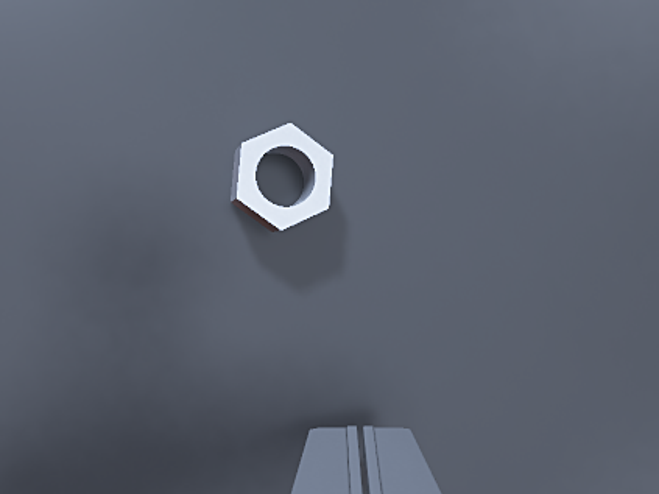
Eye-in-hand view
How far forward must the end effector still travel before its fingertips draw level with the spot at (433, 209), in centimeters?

About 2 cm.

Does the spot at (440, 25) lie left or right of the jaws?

Right.

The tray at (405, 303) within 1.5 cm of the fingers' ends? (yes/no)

No.

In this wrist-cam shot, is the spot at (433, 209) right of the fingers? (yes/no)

Yes.

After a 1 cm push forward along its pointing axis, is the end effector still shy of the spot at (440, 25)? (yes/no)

Yes.

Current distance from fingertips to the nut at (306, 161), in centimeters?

About 5 cm.

